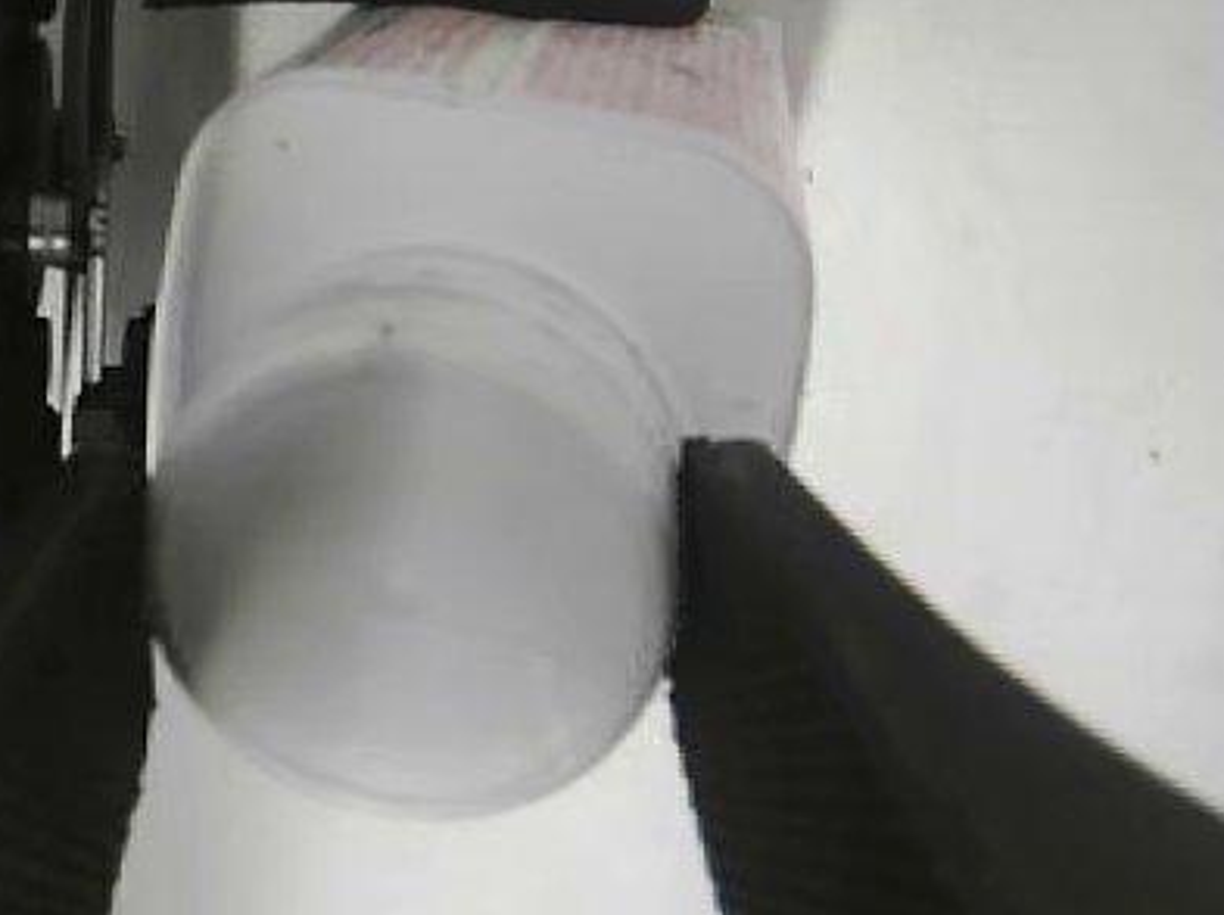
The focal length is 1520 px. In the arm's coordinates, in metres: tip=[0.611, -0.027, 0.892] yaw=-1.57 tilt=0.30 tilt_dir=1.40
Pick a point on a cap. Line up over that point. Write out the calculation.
Cap: pixel (412, 592)
Spot straight below the gripper: (420, 557)
Offset right in the image: about 0.004 m
Offset up in the image: about 0.007 m, after correcting for the viewing angle (in raw pixels, the point is below the landing spot)
Image right, in the arm's axes = (cos(yaw), sin(yaw)) = (cos(-1.57), sin(-1.57)) = (0.001, -1.000)
Image up, in the arm's axes = (-sin(yaw), cos(yaw)) = (1.000, 0.001)
Move = offset right * image right + offset up * image up = 0.004 * (0.001, -1.000) + 0.007 * (1.000, 0.001) = (0.007, -0.004) m
Target = tip + move = (0.611, -0.027) + (0.007, -0.004) = (0.618, -0.031) m
Distance to move = sqrt(0.007^2 + (-0.004)^2) = 0.008 m
Lined up already (within 0.02 m)? 0.008 < 0.02, so yes
